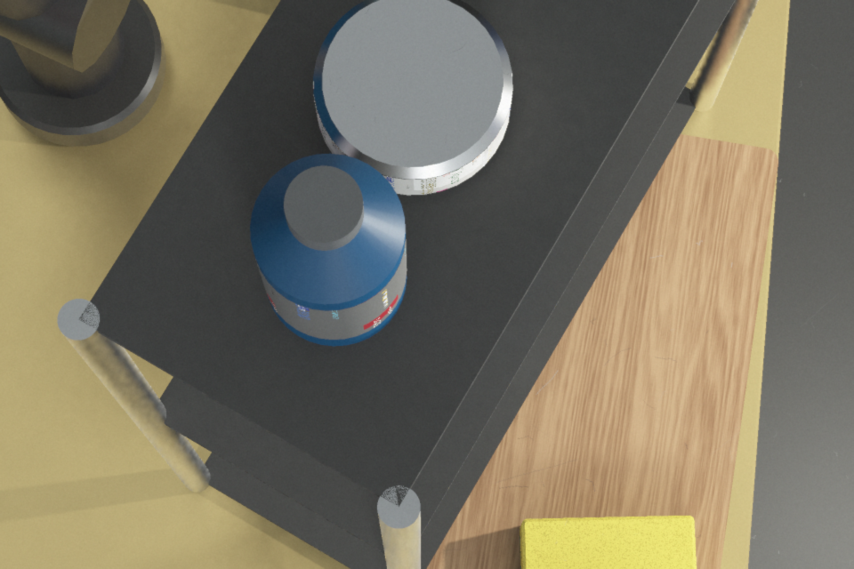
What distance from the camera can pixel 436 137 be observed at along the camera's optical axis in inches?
37.26

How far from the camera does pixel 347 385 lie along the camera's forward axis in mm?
959

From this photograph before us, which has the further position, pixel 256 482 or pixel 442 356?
pixel 256 482

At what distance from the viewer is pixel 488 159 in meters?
0.974

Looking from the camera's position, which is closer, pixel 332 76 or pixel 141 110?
pixel 332 76

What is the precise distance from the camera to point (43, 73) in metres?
1.449

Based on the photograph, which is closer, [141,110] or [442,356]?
[442,356]

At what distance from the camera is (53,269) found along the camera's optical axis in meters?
1.507

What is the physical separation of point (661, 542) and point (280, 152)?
21.50 inches

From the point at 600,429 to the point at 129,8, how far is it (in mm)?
423

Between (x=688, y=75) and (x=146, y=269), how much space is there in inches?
16.13

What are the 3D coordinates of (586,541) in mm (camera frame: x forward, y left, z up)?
(1432, -102, -164)

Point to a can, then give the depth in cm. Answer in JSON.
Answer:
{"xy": [414, 91], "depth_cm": 95.1}

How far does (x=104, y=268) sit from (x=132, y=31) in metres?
0.160

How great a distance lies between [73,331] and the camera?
3.162 feet

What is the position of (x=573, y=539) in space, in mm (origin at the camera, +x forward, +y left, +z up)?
(1432, -93, -163)

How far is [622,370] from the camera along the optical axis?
149.2 centimetres

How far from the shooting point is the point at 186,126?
5.014ft
